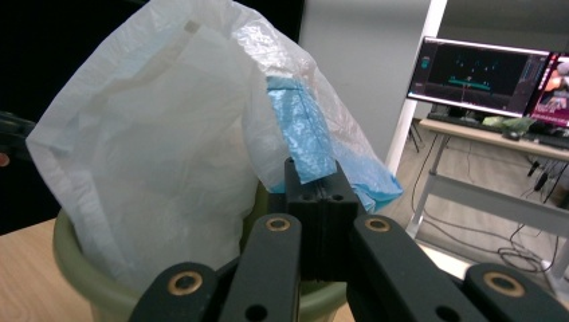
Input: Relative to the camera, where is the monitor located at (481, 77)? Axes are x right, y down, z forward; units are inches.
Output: [42.7, -18.1, 62.7]
